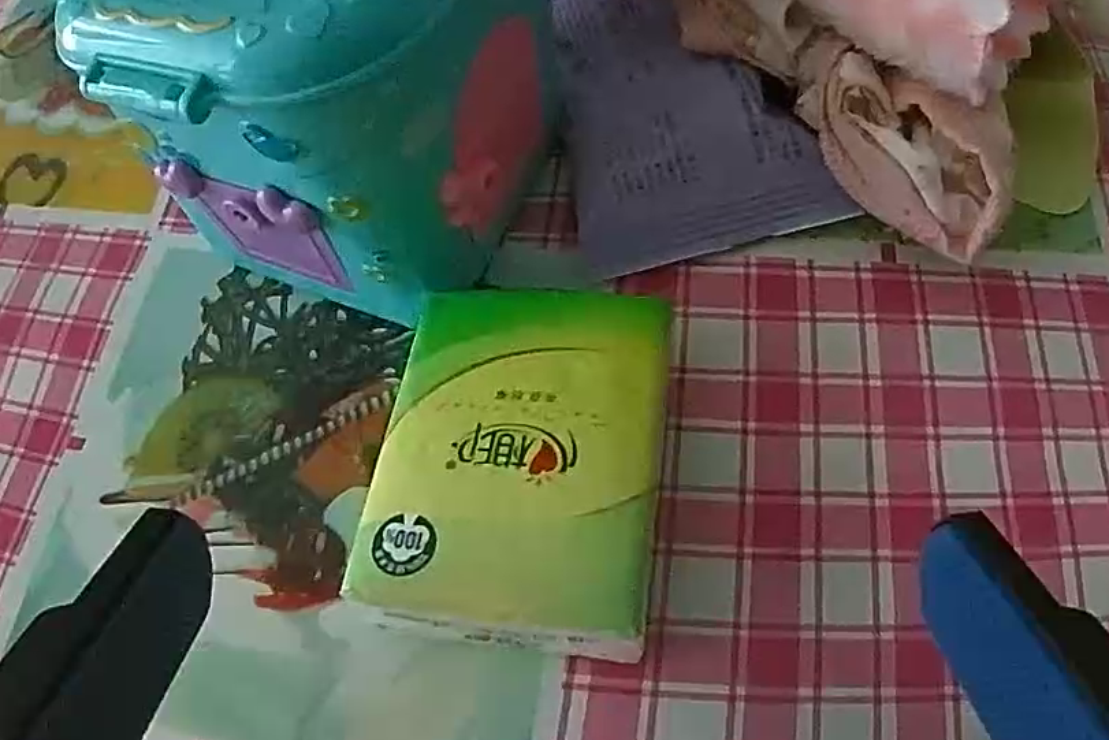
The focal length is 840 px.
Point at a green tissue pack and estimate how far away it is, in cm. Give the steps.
Pixel: (517, 475)
Opposite edges: (381, 450), (661, 481)
Size in pixels = √((661 − 381)² + (481 − 450)²) = 282 px
True size ≈ 4.8 cm
Distance from the camera = focal length × true size / size in pixels = 840 × 4.8 / 282 = 14.3 cm
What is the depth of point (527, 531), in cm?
12.8
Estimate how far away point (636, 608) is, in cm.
12.2
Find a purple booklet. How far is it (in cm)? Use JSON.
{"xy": [688, 147], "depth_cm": 18.3}
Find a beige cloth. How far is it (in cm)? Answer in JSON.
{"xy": [893, 133], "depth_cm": 16.1}
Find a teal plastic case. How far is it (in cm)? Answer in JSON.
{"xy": [319, 37], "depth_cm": 11.3}
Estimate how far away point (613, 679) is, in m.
0.133
